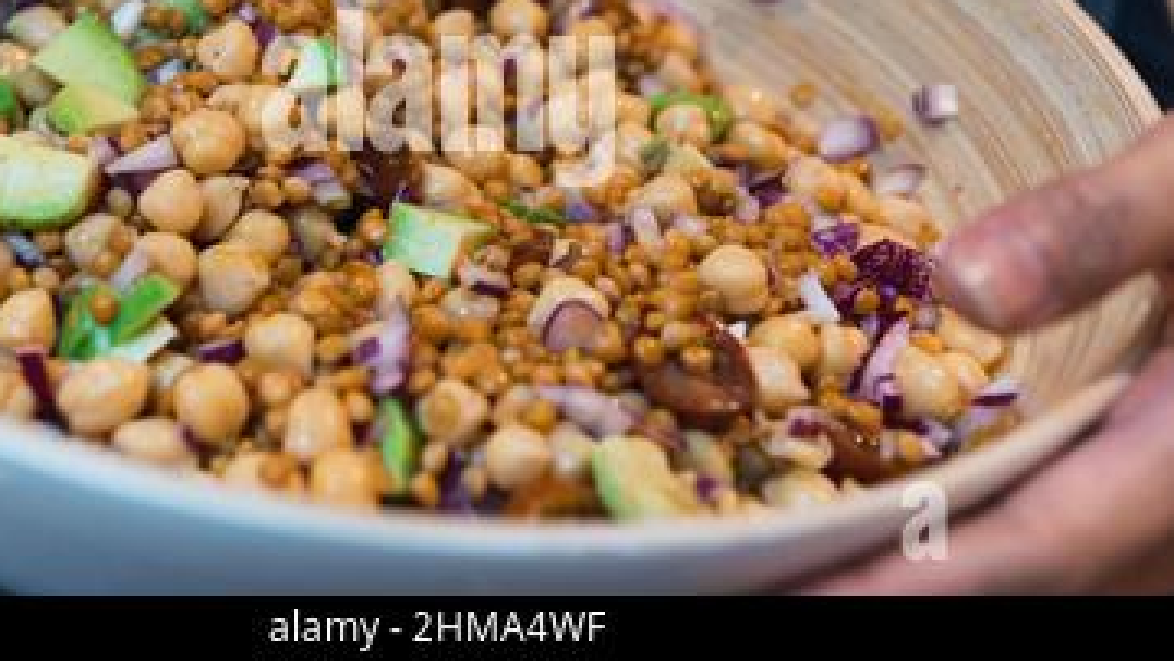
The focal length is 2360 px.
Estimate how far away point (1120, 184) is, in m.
0.296
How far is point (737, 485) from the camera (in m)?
0.334
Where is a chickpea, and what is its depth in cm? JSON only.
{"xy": [103, 394], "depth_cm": 33.0}
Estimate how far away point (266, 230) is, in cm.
36.5
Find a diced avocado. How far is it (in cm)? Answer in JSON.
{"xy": [21, 181], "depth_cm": 36.1}
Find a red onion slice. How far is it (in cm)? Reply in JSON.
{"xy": [590, 410], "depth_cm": 33.3}
